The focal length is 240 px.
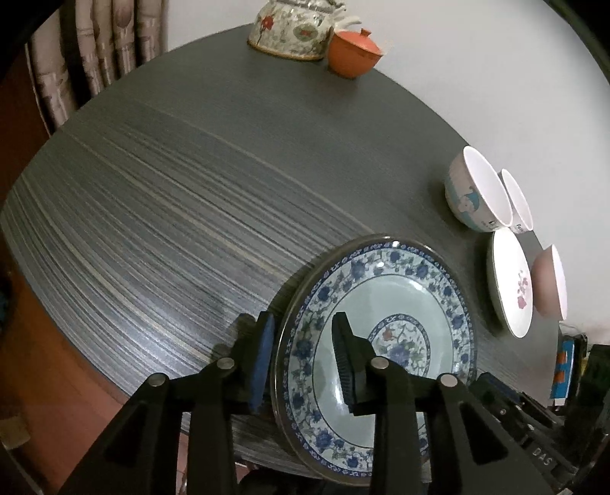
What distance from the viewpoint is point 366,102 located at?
27.3 cm

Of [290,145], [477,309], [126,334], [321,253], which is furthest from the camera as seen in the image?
[477,309]

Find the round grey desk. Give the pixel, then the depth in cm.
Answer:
[190,198], 15.8 cm

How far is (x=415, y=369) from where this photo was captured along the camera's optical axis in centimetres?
16.4

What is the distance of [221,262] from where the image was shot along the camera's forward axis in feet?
0.501

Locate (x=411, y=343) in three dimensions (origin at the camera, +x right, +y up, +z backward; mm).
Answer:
(87, -69, -168)

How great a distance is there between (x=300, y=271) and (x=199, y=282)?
0.071 meters

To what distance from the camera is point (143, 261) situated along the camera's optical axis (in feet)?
0.441

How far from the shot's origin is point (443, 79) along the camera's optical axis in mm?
293

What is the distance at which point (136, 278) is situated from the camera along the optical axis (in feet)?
0.426

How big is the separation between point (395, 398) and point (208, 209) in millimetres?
161

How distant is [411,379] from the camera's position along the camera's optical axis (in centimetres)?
7.1

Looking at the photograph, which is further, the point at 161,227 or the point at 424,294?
the point at 424,294

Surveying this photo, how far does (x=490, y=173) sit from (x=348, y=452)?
363mm

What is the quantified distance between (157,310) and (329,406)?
0.423 feet

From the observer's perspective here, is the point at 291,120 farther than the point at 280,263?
Yes

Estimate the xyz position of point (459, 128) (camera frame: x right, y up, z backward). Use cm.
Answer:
(32.6, 27.2, -36.0)

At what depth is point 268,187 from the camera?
0.594ft
